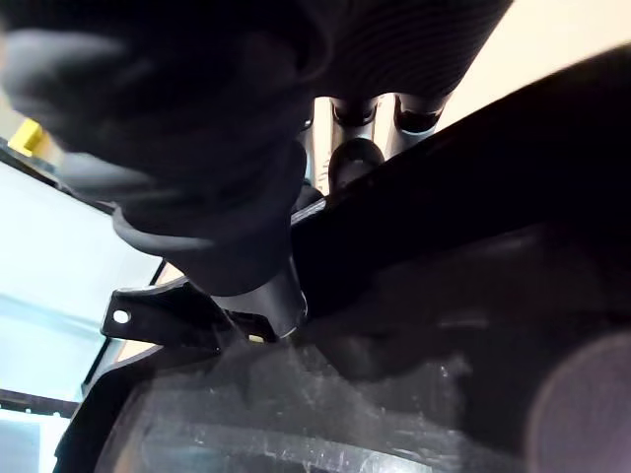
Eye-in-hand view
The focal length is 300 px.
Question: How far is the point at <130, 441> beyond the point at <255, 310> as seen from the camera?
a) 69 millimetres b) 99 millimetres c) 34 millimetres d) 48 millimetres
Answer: b

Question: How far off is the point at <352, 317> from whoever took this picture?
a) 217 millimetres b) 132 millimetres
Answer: b

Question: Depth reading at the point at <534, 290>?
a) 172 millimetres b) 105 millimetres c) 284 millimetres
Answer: b

